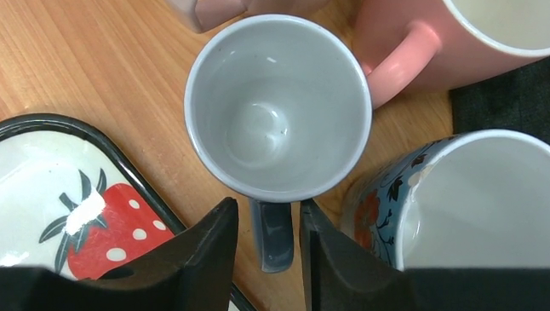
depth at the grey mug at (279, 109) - 0.16 m.
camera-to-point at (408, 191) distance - 0.12 m.
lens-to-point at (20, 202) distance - 0.19 m.
